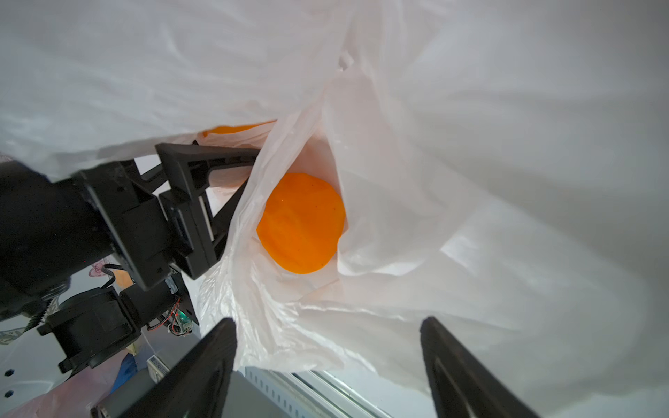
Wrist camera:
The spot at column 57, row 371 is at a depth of 26.5 cm.
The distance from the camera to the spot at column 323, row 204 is 19.5 cm.
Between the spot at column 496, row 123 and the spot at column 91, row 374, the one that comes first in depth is the spot at column 496, row 123.
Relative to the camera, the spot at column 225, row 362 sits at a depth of 8.6 cm.
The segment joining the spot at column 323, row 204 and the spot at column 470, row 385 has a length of 14.3 cm.
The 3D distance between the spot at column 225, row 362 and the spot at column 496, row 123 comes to 17.5 cm.
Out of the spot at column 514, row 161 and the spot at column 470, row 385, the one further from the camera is the spot at column 514, row 161.
